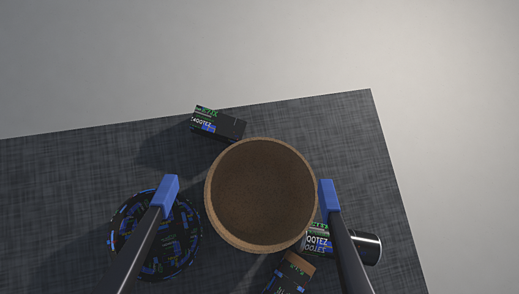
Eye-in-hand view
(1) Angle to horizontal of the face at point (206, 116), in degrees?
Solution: ~0°
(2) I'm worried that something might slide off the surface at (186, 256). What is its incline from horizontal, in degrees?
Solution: ~64°
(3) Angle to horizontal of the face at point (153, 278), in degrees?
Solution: ~78°
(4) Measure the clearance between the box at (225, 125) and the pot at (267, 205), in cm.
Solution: ~1 cm
